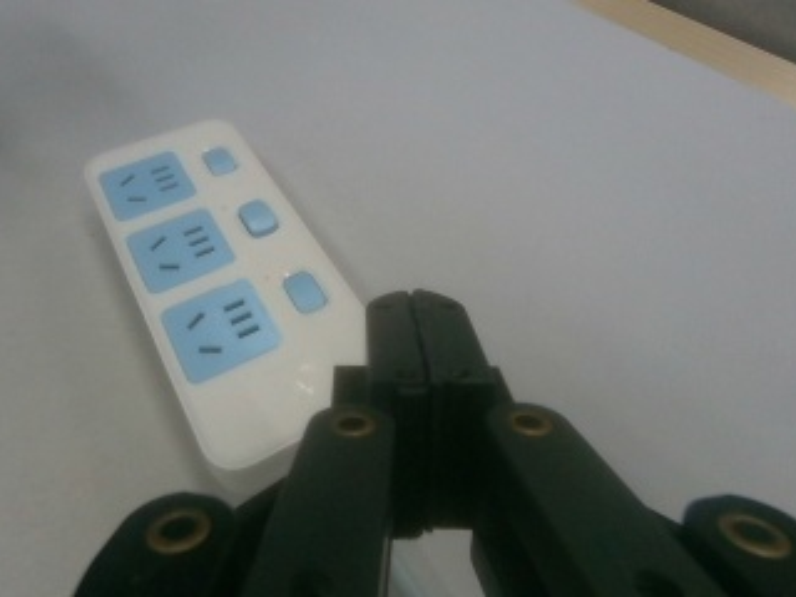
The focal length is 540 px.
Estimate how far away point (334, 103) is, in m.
0.317
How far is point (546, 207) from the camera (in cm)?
27.1
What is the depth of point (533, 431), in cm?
7.1
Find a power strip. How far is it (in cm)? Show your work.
Position in the image: (247, 302)
Endpoints: (153, 333), (326, 258)
Apparent size = √((326 − 153)² + (333 − 258)²) = 189 px
Physical size ≈ 6.9 cm
Distance from the camera = focal length × physical size / apparent size = 540 × 6.9 / 189 = 19.7 cm
